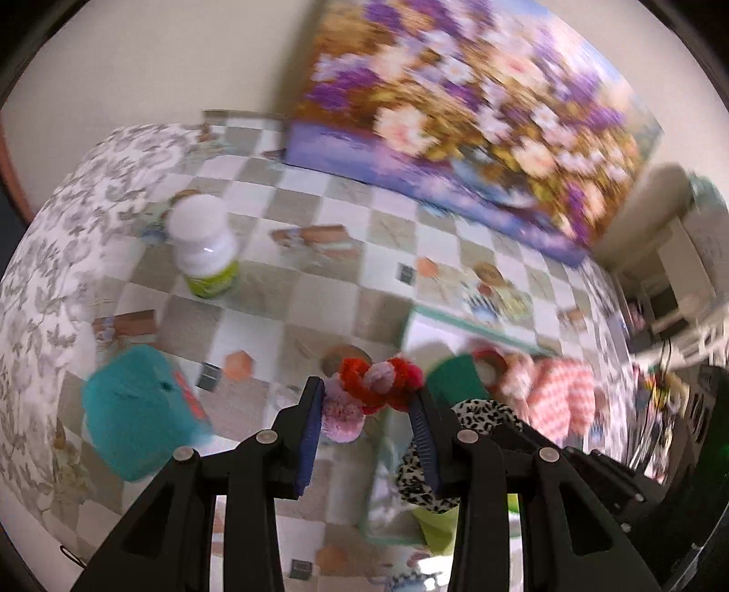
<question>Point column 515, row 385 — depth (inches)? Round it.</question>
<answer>I'd say 10 in.</answer>
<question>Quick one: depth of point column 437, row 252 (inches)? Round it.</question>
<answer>Looks like 14 in.</answer>
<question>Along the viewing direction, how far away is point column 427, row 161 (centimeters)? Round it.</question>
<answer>Estimated at 35 cm.</answer>
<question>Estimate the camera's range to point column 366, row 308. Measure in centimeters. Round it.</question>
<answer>It's roughly 30 cm from the lens.</answer>
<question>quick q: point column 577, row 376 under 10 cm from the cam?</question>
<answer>no</answer>
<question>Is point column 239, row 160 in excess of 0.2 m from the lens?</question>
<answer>yes</answer>
